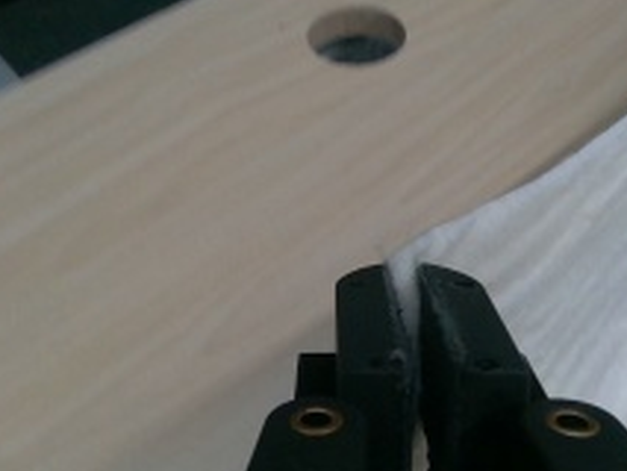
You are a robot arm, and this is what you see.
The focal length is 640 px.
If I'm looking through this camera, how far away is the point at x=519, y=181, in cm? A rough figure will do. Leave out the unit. 26
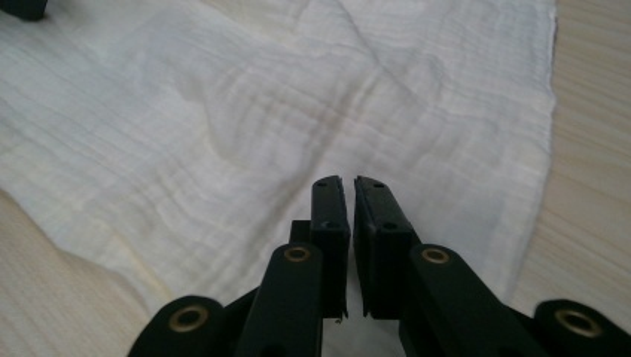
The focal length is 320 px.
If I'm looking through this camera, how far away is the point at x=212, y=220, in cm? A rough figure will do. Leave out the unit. 13
